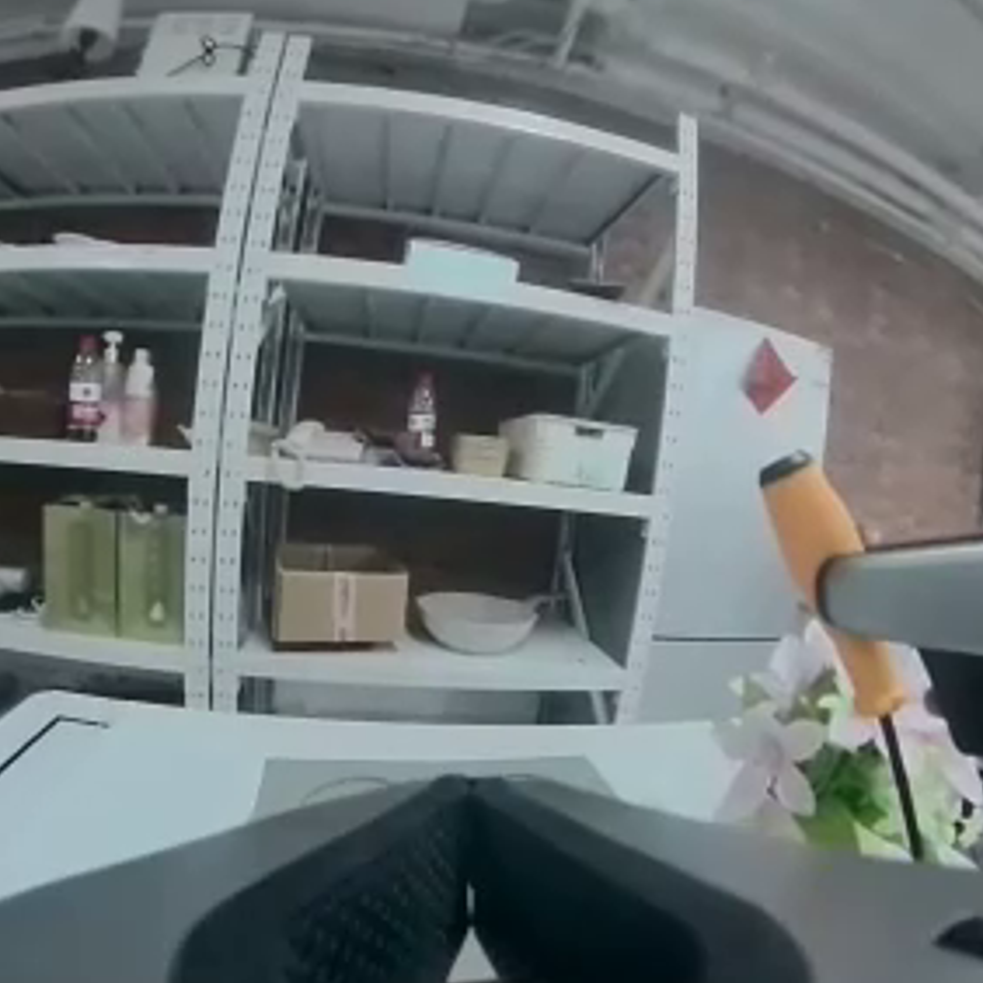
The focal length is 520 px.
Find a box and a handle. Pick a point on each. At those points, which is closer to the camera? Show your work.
Box: pixel (339, 594), depth ≈ 109.1 cm
Handle: pixel (810, 521), depth ≈ 15.4 cm
Depths: 15.4 < 109.1
Closer to the camera: handle
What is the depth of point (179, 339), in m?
1.522
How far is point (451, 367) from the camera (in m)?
1.680
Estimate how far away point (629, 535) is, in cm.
129.5
